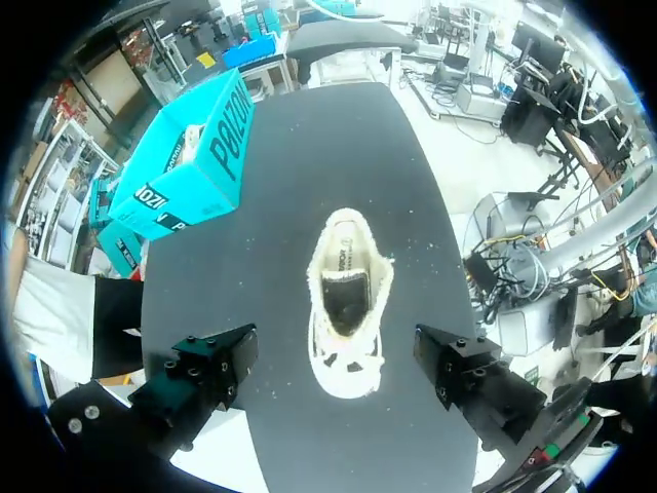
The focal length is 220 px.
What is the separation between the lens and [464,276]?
0.31 meters

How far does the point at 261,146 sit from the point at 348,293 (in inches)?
16.11

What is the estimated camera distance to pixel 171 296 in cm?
34.5

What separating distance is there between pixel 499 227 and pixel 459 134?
1020 mm

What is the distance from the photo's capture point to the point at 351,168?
0.39 meters

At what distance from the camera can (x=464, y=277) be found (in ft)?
1.01

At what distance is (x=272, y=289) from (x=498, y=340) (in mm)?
1078

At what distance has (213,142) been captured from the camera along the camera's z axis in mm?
292

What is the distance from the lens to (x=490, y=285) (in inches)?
34.27

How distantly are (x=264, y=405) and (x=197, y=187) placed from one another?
0.37 m

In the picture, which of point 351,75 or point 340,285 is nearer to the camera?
point 340,285

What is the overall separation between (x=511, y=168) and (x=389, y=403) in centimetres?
185.6

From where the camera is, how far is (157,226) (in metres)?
0.35

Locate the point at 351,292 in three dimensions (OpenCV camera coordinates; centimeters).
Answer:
(1.5, 4.2, 24.0)

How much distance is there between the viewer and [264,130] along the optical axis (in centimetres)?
46.2

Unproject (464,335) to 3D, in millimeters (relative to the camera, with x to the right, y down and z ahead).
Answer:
(195, 125, 278)

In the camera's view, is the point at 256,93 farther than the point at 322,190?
Yes

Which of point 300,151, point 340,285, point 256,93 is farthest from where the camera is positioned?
point 256,93

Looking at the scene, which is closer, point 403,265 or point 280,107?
point 403,265

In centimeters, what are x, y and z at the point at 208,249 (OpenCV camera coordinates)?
(-25.3, -1.1, 36.8)

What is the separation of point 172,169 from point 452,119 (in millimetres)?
1972

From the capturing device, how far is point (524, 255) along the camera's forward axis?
27.84 inches

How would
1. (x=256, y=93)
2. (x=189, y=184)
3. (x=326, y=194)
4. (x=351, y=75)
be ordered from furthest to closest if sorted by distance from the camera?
(x=351, y=75), (x=256, y=93), (x=326, y=194), (x=189, y=184)
